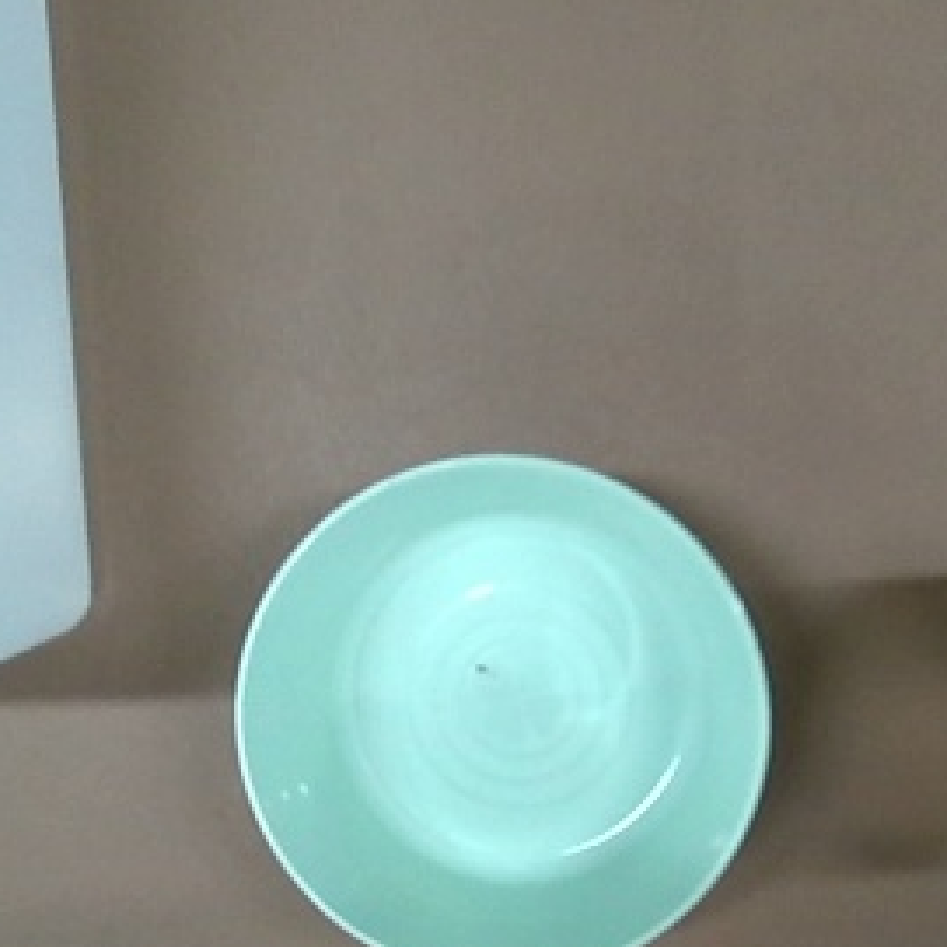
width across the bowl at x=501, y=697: 121 millimeters
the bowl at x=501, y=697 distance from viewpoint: 343 millimeters
